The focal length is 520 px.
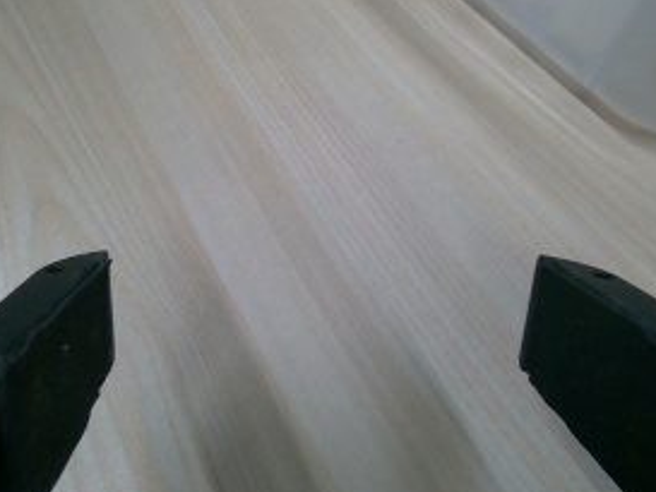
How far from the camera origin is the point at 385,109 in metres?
0.167

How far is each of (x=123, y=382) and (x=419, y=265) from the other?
83 millimetres

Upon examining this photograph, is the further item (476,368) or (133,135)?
(133,135)

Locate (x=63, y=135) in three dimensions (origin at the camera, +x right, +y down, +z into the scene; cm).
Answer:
(-8.5, -3.6, 15.8)

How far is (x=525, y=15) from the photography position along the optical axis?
6.66 inches

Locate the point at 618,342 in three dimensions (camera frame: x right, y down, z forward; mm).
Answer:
(36, 12, 70)

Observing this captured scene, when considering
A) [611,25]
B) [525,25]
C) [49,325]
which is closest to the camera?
[49,325]

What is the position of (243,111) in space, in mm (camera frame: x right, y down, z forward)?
(-27, -43, 165)

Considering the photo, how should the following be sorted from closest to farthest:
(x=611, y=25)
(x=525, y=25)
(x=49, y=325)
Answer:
(x=49, y=325)
(x=611, y=25)
(x=525, y=25)

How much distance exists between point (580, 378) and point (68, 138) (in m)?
0.152

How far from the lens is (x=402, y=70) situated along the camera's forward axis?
0.175 meters

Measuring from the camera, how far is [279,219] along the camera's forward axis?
0.487 ft

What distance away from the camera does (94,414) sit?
122mm

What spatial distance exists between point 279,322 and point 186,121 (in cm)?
7.3

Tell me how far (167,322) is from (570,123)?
133mm

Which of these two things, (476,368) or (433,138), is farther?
(433,138)

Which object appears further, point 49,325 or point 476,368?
point 476,368

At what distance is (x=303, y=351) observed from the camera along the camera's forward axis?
13.2cm

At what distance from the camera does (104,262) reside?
8.5 cm

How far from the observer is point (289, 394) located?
5.02 inches

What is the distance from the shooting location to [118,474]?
0.117 metres

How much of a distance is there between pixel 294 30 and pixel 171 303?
10.6cm

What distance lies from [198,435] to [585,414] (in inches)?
3.26
